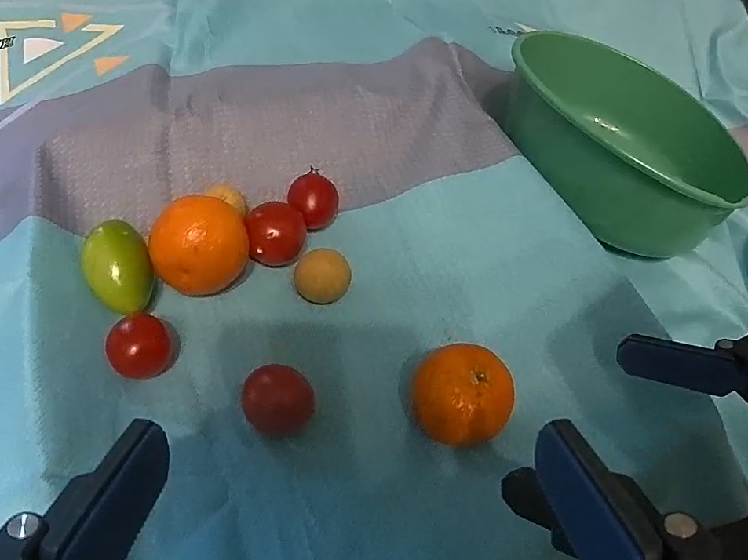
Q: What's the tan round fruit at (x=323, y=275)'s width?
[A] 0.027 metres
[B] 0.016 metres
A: [A] 0.027 metres
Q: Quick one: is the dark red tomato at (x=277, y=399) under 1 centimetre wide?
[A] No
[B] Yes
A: [A] No
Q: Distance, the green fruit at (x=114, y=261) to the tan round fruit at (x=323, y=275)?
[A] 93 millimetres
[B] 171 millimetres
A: [A] 93 millimetres
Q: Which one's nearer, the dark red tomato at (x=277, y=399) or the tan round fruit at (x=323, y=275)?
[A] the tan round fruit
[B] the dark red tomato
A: [B] the dark red tomato
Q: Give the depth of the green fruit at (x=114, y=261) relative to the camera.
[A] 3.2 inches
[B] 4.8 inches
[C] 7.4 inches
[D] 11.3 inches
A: [C] 7.4 inches
